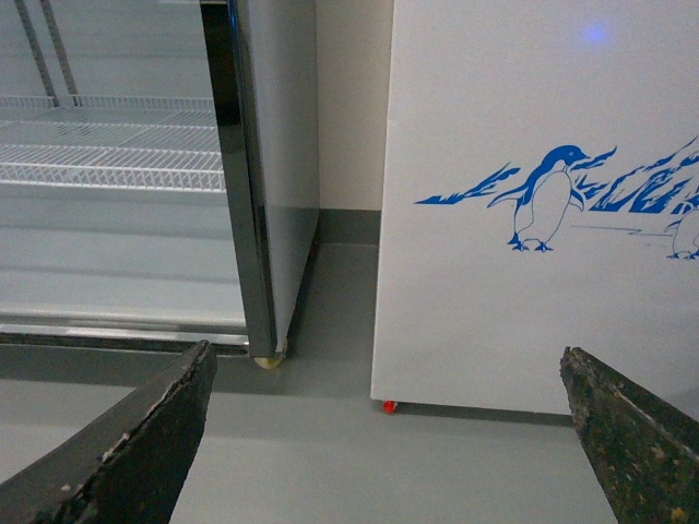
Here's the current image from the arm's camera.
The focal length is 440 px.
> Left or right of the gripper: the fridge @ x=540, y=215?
That's right.
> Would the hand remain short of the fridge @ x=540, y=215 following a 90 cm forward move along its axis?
No
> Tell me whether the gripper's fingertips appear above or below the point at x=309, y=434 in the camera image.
The gripper's fingertips appear above the point at x=309, y=434 in the camera image.
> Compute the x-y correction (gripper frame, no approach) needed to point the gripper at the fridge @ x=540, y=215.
Move 19.7 cm right and 11.5 cm down.
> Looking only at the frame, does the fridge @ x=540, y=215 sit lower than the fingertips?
No.
